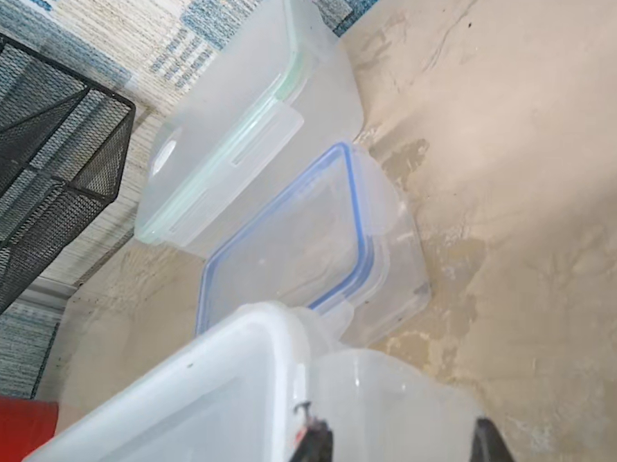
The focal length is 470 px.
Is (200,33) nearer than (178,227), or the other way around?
(178,227)

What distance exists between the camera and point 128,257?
65.8cm

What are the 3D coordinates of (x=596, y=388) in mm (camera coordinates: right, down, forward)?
(106, 54, 159)

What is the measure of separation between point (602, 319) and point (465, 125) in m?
0.13

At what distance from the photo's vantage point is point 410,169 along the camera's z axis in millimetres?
285

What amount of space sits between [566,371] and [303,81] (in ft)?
0.72

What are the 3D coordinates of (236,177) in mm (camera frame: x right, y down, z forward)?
(-47, -36, 342)

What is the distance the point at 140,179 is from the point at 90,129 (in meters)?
0.11

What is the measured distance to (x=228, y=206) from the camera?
0.36 m

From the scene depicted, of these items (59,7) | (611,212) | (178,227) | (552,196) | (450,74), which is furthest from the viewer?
(59,7)

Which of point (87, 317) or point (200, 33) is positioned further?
point (87, 317)

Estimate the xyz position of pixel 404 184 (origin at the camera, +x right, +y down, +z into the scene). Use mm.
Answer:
(61, -28, 283)

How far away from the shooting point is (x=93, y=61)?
0.53m

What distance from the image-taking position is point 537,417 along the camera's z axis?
0.17m

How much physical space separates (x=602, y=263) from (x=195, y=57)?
45.7 cm

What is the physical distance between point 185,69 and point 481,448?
51.2 cm

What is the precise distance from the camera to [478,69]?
26.8cm

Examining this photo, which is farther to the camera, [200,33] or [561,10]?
[200,33]

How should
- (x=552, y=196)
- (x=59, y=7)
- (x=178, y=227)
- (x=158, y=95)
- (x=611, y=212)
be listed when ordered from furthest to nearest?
(x=158, y=95) → (x=59, y=7) → (x=178, y=227) → (x=552, y=196) → (x=611, y=212)

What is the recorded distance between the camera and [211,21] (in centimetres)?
48.5

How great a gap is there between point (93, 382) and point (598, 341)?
537 mm

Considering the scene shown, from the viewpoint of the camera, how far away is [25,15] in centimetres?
49.6

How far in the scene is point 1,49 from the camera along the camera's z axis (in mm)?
482
